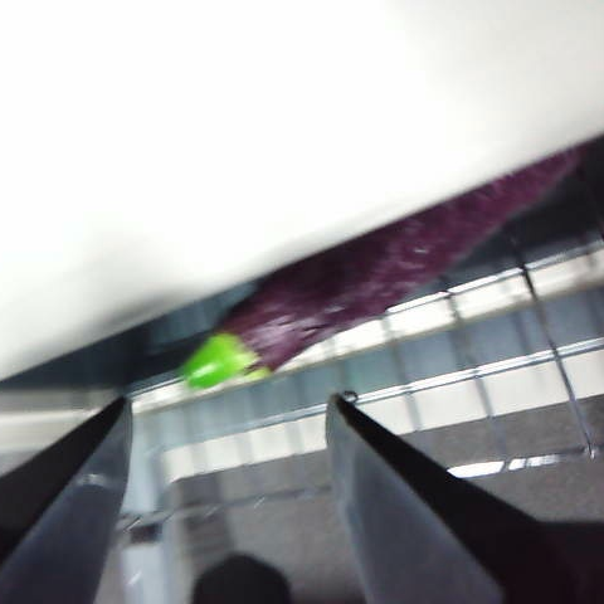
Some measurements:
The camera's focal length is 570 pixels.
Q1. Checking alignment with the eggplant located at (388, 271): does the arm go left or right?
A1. right

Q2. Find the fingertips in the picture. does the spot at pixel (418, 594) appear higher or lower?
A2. lower

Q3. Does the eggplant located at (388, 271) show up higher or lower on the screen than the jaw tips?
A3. higher

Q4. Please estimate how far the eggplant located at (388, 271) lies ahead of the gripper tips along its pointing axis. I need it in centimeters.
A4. 4.5 centimeters

